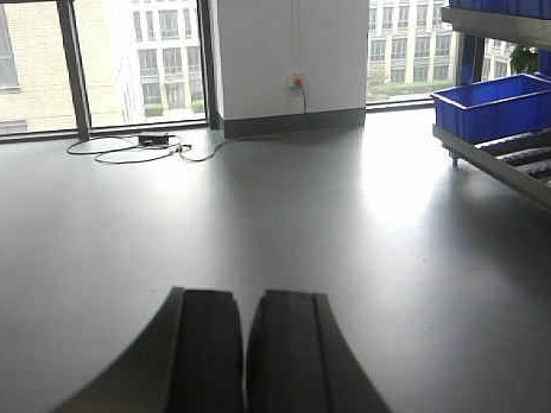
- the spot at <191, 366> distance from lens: 9.4 cm
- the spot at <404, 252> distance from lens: 207.5 cm
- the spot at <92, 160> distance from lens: 314.7 cm
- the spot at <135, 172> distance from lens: 293.1 cm
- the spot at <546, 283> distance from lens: 187.1 cm
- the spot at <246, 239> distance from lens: 219.4 cm
